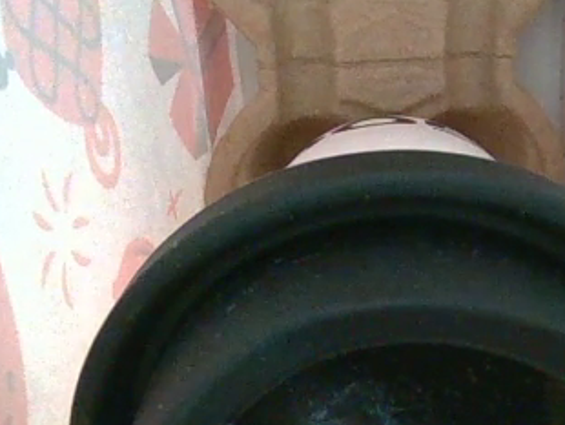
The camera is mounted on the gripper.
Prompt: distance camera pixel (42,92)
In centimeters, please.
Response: 12.1 cm, roughly.

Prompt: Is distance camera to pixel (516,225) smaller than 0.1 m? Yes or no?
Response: yes

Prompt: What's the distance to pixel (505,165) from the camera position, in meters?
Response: The depth is 0.081 m.

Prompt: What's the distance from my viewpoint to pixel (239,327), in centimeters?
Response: Pixel (239,327) sits about 7.3 cm away.

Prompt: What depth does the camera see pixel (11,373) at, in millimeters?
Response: The depth is 104 mm.

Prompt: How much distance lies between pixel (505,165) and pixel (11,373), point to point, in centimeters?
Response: About 7.2 cm apart.

